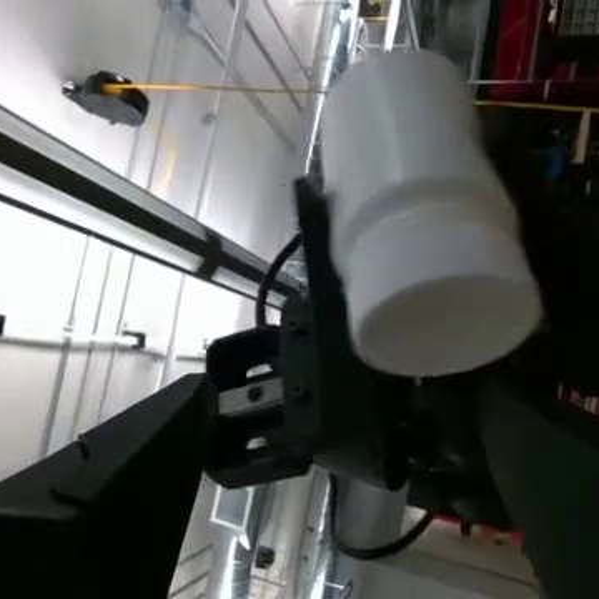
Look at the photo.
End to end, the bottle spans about 3 inches.
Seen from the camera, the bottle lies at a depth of 4 inches.
